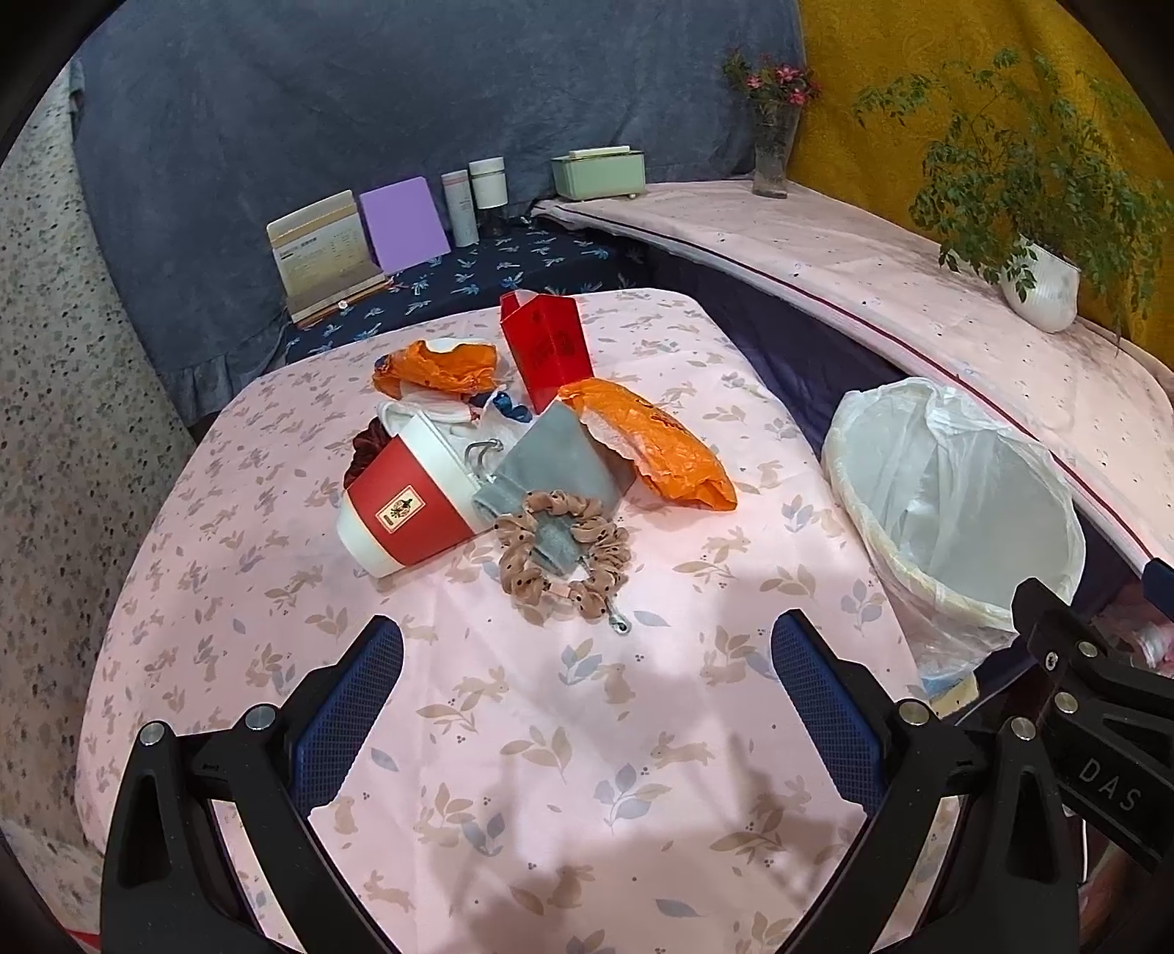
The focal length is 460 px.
- Any worktop in view?
- Yes.
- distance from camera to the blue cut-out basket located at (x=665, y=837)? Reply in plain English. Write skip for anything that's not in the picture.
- skip
- Find a brown scrunchie and give the pixel. Write skip for anything that's not in the picture.
- (x=561, y=558)
- Locate a crumpled orange bag and estimate the distance from the camera (centimetres). Write skip for anything that's not in the picture.
- (x=654, y=453), 26.8 cm
